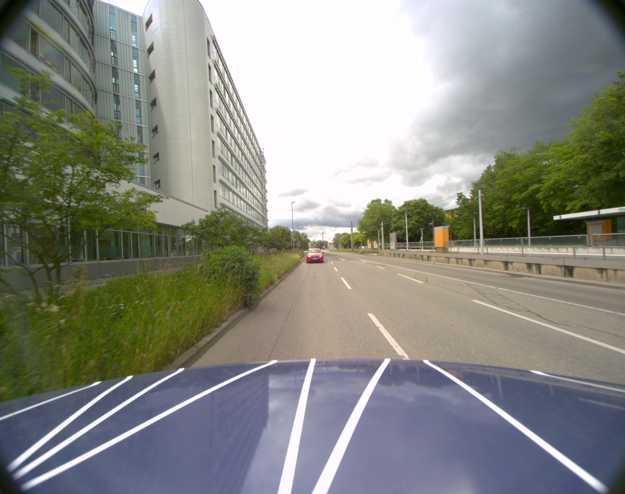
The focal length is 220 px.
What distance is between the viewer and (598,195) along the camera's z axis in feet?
57.3

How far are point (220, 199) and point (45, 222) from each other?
27926 millimetres

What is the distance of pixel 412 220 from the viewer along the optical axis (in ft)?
201

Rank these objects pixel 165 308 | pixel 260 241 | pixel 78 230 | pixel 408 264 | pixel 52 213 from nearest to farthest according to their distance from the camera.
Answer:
pixel 165 308, pixel 78 230, pixel 52 213, pixel 408 264, pixel 260 241

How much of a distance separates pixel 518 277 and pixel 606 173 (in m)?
13.9

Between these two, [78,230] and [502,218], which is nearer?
[78,230]

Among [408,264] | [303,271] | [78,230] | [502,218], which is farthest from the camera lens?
[502,218]

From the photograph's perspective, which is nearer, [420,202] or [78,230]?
[78,230]

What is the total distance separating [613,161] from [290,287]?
953 inches

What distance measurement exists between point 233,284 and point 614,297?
10617 mm

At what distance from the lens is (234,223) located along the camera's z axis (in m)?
13.2

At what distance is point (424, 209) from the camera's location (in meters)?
61.5

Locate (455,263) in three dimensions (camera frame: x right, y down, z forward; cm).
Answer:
(968, 95, 1502)

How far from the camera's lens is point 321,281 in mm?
10482

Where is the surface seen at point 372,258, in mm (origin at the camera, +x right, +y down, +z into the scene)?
(7059, 1124, 26407)

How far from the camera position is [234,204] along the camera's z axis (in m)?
36.2

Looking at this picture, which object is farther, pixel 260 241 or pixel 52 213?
pixel 260 241

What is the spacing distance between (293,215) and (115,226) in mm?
29012

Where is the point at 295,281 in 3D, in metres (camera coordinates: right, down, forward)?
(-0.91, 1.59, 10.82)

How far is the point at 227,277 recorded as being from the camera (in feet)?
17.0

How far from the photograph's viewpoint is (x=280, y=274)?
33.8ft

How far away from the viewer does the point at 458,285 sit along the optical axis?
8.62 metres

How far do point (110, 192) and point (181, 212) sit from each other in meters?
16.7
